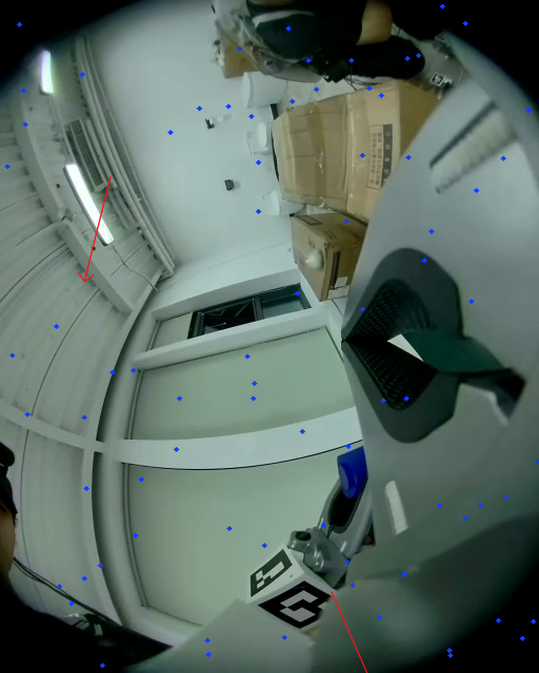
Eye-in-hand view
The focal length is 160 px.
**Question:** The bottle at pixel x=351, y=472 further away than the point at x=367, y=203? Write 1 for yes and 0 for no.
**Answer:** 0

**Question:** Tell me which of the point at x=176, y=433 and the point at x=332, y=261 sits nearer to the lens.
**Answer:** point at x=332, y=261

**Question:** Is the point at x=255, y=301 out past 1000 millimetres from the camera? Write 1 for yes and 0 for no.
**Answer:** 1

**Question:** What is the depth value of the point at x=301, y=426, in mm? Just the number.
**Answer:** 855

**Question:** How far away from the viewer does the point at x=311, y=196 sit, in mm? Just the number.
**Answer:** 627

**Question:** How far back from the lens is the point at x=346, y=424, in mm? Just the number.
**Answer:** 806

